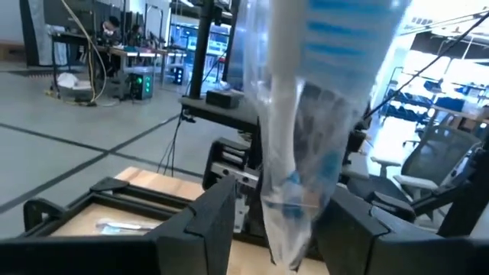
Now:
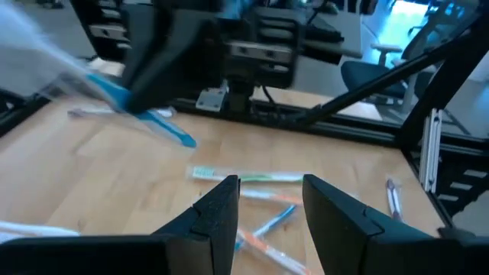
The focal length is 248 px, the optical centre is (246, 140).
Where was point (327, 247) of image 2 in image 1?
on the gripper
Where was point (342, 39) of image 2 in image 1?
[349, 162]
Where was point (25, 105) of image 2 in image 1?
[60, 217]
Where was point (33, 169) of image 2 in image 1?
out of view
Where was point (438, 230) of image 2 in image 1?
out of view
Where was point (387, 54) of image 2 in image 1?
[387, 167]
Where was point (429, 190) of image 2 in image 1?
out of view
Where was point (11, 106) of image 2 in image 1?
[45, 216]
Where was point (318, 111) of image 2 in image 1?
hidden
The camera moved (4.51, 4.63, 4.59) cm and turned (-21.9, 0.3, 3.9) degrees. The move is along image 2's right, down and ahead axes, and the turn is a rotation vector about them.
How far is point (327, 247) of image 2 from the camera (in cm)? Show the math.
In image 1: it moves with the camera, so can't triangulate
Depth ≈ 8.1 cm
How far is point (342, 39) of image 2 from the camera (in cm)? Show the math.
In image 1: (349, 162)
Lens distortion: small
Without the rotation = (349, 162) rotated by (21.9, -0.3, -3.9) degrees = (350, 58)
Parallax in y = 58 - 39 = 19 px
Pixels from centre = 58 - 140 = -82 px
Depth = (focal length * move down - pixels from centre * move ahead) / parallax = (248 * 4.63 - (-82) * 4.59) / 19 = (1148.24 - (-376.38)) / 19 = 1524.62 / 19 = 80.2 cm
